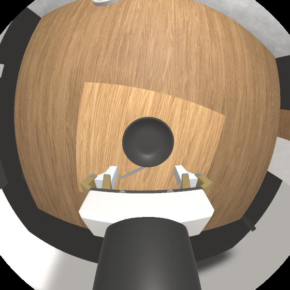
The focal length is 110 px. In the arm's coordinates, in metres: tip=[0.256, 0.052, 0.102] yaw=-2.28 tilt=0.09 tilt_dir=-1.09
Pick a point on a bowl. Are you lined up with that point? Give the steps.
Bowl: pixel (147, 142)
Spot straight below the gripper: (143, 145)
Gap right in the picture ~ 0.007 m
Gap up in the picture ~ 0.005 m
Picture right, in the arm's axes = (cos(yaw), sin(yaw)) = (cos(-2.28), sin(-2.28)) = (-0.651, -0.759)
Picture up, in the arm's axes = (-sin(yaw), cos(yaw)) = (0.759, -0.651)
Move = gap right * picture right + gap up * picture up = 0.007 * (-0.651, -0.759) + 0.005 * (0.759, -0.651) = (-0.001, -0.009) m
Goal = tip + move = (0.256, 0.052) + (-0.001, -0.009) = (0.255, 0.043) m
Distance to move = sqrt((-0.001)**2 + (-0.009)**2) = 0.009 m
Lined up (within 0.02 m)? 0.009 < 0.02, so yes
